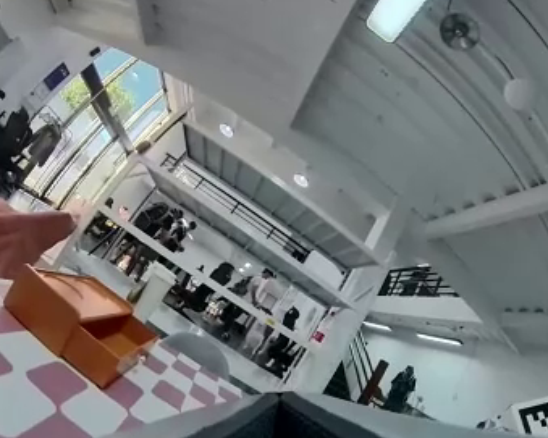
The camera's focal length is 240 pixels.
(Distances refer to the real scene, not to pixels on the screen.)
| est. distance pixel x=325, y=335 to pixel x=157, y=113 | 8.05 metres. |
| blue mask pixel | Not in the image. |
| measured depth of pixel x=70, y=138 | 4.27 metres. |
